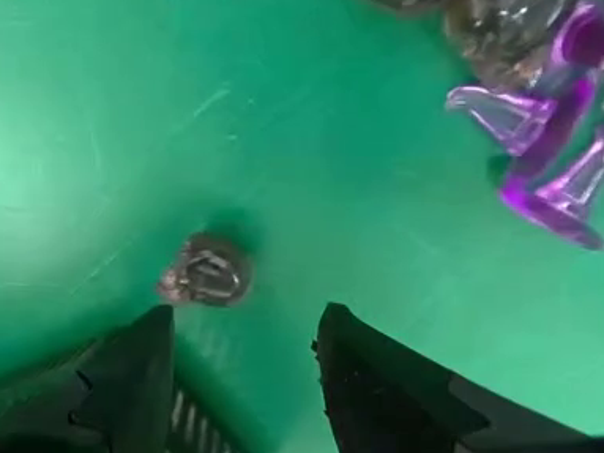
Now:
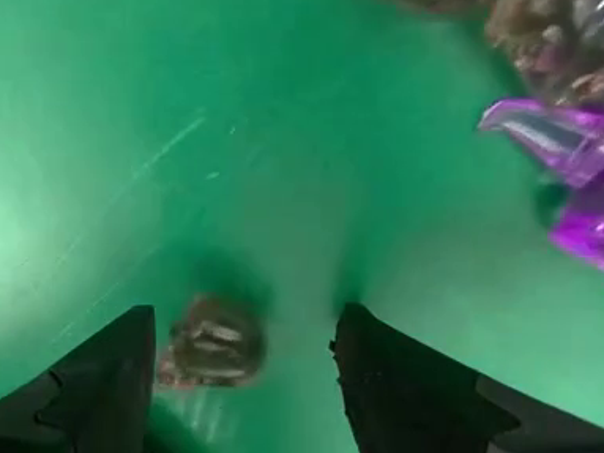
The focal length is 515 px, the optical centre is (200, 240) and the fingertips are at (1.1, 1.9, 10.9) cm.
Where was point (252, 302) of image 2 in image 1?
[250, 242]
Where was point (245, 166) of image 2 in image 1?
[257, 131]
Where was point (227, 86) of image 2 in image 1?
[247, 66]
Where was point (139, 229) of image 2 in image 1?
[168, 177]
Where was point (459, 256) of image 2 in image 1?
[425, 212]
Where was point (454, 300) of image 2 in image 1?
[419, 250]
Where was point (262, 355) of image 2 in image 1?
[249, 283]
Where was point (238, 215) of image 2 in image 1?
[248, 170]
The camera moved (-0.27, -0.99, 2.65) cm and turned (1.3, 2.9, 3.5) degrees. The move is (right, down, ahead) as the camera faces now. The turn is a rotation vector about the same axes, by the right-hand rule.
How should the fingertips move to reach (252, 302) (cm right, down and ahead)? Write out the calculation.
Match in image 1: (250, 242)
Lens distortion: small
Corrected for the turn = (250, 242) rotated by (-1.3, -2.9, -3.5) degrees = (224, 251)
Shift in y = 251 - 302 = -51 px
Pixels from centre = 251 - 240 = 11 px
Depth = (focal length * move down - pixels from centre * move ahead) / shift = (515 * (-0.99) - 11 * 2.65) / (-51) = (-509.85 - 29.15) / (-51) = -539 / (-51) = 10.6 cm
Right of the camera = (x - centre x) * depth / focal length = (252 - 200) * 10.6 / 515 = 1.1 cm
Down from the camera = (y - centre y) * depth / focal length = (302 - 240) * 10.6 / 515 = 1.3 cm
Offset = (right, down, depth) - fingertips = (1.1, 1.3, 10.6) - (1.1, 1.9, 10.9) = (0.0, -0.6, -0.3) cm
If I closed now, would that point be between the fingertips? yes
